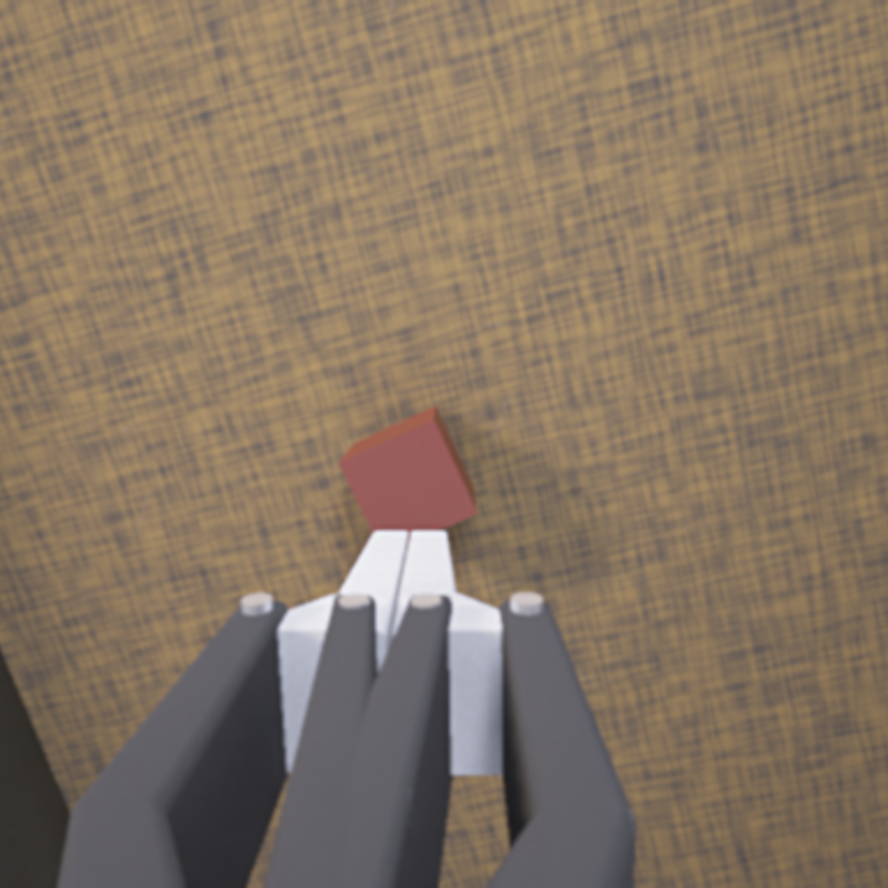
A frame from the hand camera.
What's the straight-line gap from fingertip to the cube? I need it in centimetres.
about 17.1 cm

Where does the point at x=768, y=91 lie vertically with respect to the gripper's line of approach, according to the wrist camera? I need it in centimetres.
17.4 cm up

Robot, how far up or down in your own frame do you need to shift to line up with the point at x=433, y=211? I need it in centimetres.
11.8 cm up

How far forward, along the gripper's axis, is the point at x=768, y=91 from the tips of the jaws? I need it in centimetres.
about 21.9 cm

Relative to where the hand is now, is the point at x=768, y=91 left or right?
right

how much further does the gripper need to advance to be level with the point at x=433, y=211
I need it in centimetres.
about 22.0 cm

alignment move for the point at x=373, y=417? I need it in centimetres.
3.5 cm left; 0.9 cm up

